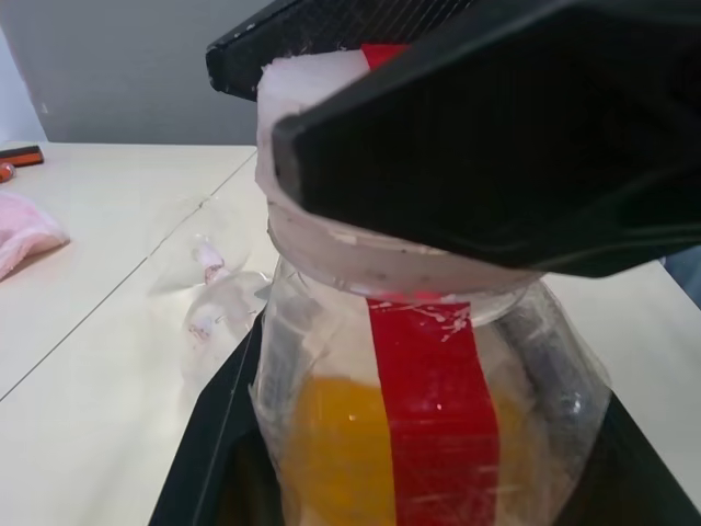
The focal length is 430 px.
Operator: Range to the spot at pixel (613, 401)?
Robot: Roughly 0.066 m.
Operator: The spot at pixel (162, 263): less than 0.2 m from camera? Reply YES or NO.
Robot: NO.
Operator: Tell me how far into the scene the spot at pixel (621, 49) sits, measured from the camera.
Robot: Roughly 0.047 m.
